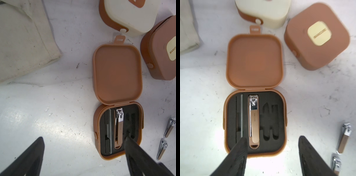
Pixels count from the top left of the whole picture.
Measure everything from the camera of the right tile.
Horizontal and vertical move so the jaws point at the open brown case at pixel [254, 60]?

Shift 3.6 cm left and 4.2 cm up.

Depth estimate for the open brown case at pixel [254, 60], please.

19.6 cm.

